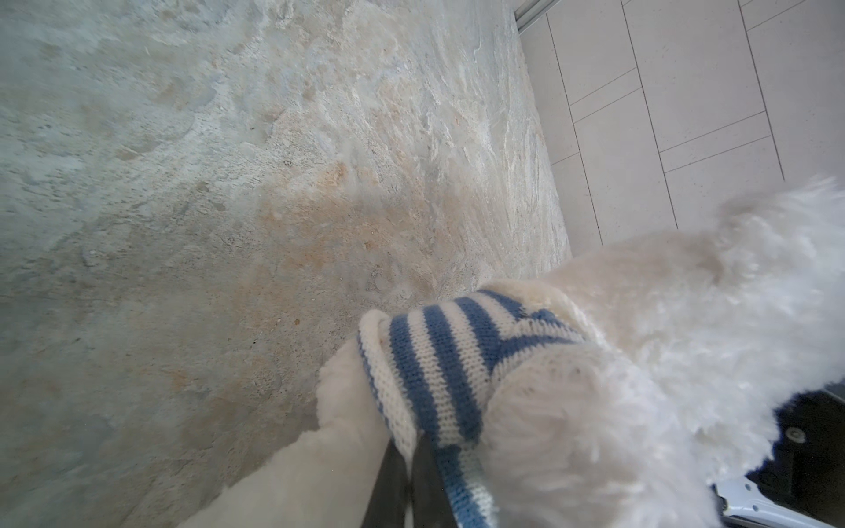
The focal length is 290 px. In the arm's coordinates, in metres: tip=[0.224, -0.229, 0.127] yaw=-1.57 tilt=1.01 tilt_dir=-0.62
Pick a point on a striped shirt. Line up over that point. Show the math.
Striped shirt: pixel (434, 365)
Spot straight below the gripper: (405, 451)
Error right in the picture ~ 0.000 m
Error up in the picture ~ 0.024 m
Picture right, in the arm's axes = (cos(yaw), sin(yaw)) = (cos(-1.57), sin(-1.57)) = (0.001, -1.000)
Picture up, in the arm's axes = (-sin(yaw), cos(yaw)) = (1.000, 0.001)
Move = error right * picture right + error up * picture up = 0.000 * (0.001, -1.000) + 0.024 * (1.000, 0.001) = (0.024, 0.000) m
Goal = tip + move = (0.224, -0.229) + (0.024, 0.000) = (0.248, -0.229) m
Distance to move = sqrt(0.024**2 + 0.000**2) = 0.024 m
Lined up to begin with (within 0.02 m)? 0.024 >= 0.02, so no
